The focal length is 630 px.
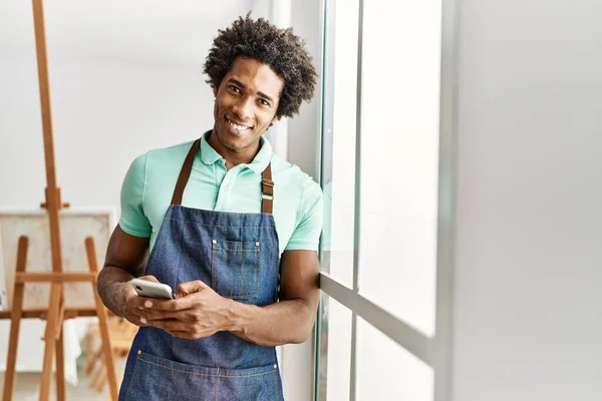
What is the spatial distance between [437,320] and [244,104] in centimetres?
74

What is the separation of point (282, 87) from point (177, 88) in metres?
4.00

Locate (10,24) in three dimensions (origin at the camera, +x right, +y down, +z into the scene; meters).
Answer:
(-1.78, -1.08, 3.88)

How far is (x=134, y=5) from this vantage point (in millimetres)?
3391

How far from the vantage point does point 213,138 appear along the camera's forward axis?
4.70 feet

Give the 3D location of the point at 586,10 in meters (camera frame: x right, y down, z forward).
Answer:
(0.19, -0.13, 0.43)

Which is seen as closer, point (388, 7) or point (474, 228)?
point (474, 228)

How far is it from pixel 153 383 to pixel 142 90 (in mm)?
4239

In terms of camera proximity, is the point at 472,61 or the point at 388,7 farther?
the point at 388,7

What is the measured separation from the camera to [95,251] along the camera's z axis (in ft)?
8.84

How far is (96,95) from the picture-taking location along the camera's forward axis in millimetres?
5230

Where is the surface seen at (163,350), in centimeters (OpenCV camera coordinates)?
(-29, 32, 134)

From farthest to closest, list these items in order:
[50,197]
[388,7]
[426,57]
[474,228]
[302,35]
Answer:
[50,197]
[302,35]
[388,7]
[426,57]
[474,228]

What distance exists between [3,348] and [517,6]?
14.5ft

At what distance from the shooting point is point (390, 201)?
1.08m

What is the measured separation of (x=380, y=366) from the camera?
1092mm

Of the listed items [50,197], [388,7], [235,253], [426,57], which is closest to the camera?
[426,57]

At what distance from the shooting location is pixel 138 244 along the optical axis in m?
1.44

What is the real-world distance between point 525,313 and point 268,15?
189 cm

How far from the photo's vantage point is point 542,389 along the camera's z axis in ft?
1.57

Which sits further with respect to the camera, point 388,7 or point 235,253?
point 235,253

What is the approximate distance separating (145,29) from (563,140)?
3.84 m

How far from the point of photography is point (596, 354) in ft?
1.39
